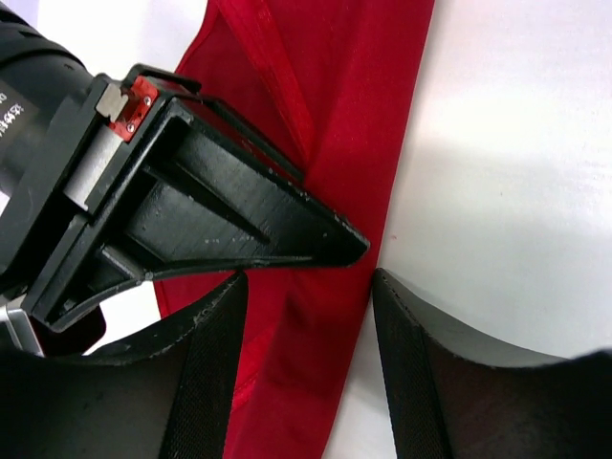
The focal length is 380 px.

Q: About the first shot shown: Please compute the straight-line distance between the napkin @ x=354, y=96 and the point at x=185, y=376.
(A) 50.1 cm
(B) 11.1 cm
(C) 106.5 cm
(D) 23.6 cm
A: B
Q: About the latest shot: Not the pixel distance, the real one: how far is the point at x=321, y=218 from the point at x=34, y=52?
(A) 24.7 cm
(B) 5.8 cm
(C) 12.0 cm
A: C
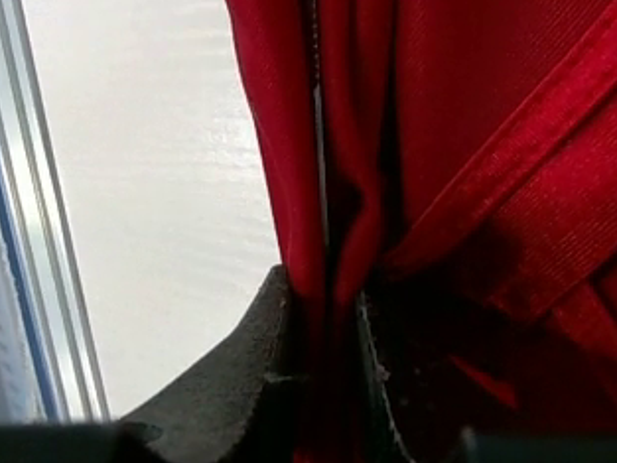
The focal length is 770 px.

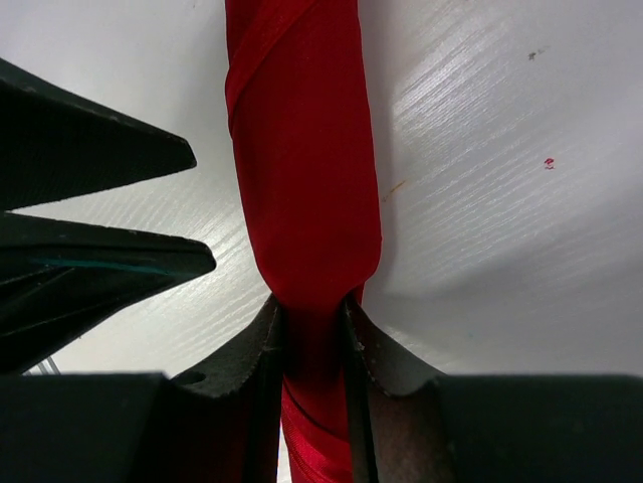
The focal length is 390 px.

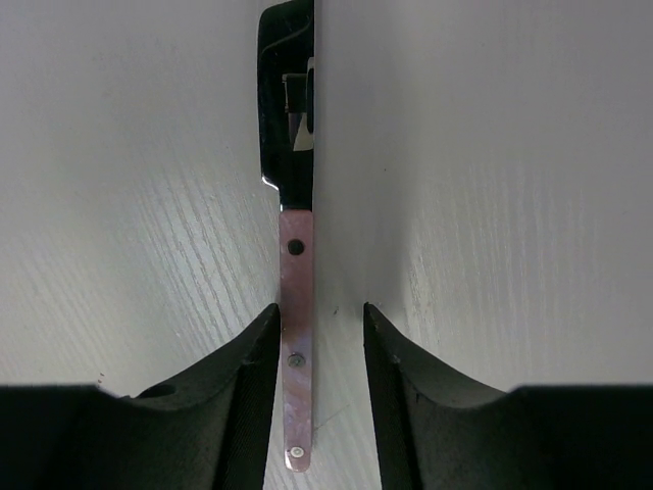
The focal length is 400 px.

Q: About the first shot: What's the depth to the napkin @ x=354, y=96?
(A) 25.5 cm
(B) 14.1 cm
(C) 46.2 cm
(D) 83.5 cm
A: B
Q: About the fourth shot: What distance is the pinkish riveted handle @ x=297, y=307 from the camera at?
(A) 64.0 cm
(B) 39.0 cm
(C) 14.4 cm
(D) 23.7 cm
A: C
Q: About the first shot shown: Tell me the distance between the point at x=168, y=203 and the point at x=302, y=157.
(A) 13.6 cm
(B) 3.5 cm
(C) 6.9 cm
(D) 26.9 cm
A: C
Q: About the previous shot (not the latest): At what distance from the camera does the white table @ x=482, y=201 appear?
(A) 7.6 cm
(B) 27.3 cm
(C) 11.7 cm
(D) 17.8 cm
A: C
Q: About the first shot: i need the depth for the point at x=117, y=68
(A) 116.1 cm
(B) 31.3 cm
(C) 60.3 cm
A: B
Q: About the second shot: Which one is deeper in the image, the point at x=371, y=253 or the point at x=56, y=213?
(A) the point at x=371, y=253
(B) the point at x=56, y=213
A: B
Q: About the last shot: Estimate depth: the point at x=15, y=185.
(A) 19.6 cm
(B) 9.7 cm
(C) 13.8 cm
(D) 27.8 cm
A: C
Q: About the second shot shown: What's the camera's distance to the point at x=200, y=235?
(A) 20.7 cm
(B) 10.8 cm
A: A
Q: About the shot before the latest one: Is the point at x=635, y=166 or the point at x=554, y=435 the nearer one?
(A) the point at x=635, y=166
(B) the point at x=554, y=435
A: B
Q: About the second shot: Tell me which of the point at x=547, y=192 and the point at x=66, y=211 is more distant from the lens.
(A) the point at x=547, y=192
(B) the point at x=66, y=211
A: B
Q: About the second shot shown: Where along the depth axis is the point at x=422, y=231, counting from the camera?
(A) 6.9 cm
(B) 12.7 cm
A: B
